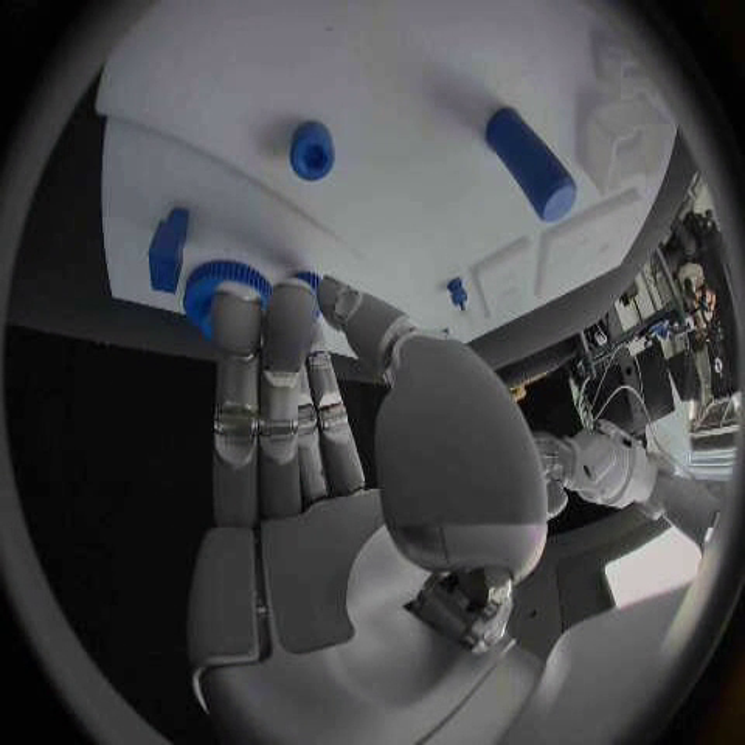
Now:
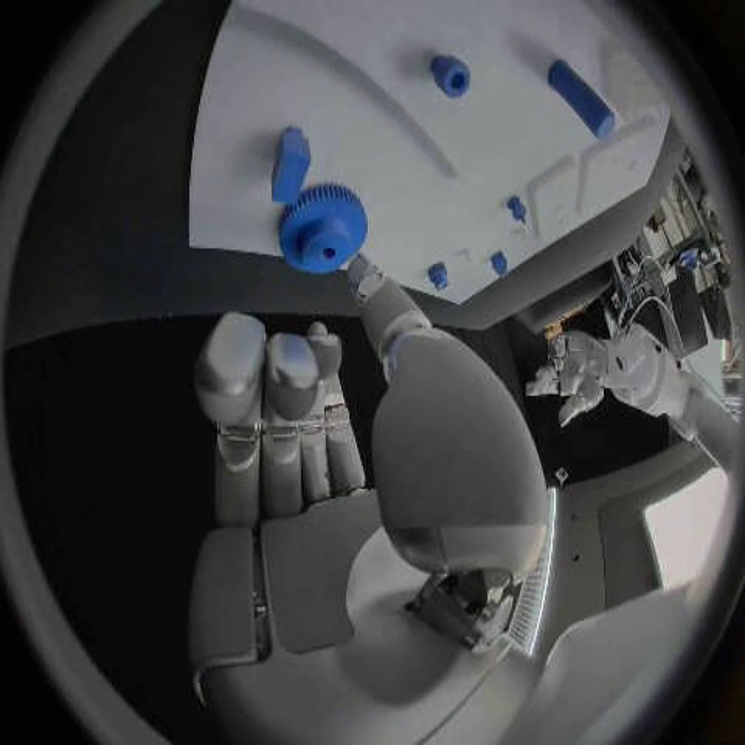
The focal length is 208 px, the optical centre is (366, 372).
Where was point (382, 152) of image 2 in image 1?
[277, 231]
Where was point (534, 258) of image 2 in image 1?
[487, 335]
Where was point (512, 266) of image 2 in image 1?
[461, 342]
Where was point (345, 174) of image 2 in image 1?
[241, 252]
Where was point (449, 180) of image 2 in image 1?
[367, 260]
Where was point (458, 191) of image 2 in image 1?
[381, 271]
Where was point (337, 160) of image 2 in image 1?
[230, 238]
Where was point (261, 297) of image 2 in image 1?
[186, 345]
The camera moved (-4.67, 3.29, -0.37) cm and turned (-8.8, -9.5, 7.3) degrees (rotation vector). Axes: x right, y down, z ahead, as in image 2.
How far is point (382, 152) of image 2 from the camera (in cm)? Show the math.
In image 1: (277, 231)
Lens distortion: too large to triangulate
Depth: about 9.2 cm
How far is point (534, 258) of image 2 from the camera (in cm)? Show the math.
In image 1: (487, 335)
Lens distortion: too large to triangulate
Depth: about 26.4 cm
